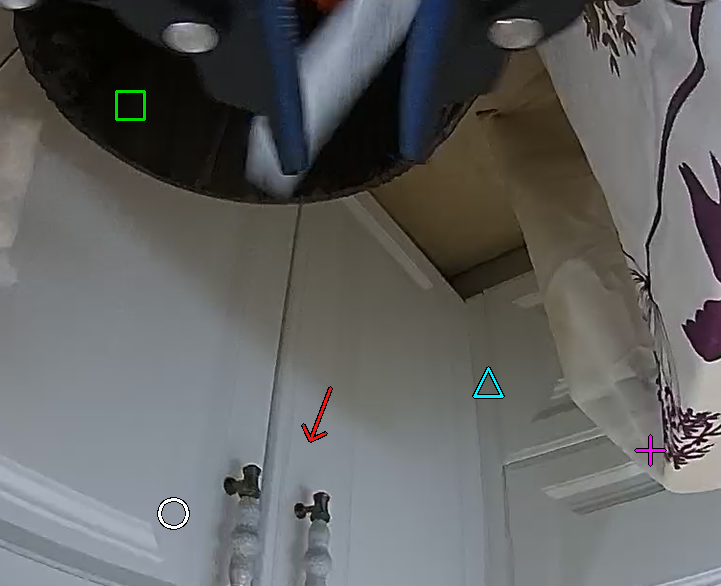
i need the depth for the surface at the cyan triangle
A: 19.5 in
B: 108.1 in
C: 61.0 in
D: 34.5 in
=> D: 34.5 in
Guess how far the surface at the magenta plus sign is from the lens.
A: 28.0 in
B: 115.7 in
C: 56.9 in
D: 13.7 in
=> D: 13.7 in
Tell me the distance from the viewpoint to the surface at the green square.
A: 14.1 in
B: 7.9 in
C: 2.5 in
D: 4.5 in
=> A: 14.1 in
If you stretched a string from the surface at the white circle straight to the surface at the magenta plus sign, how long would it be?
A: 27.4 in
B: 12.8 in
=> B: 12.8 in
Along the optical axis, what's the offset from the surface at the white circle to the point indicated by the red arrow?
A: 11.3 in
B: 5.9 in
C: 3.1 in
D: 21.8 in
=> B: 5.9 in
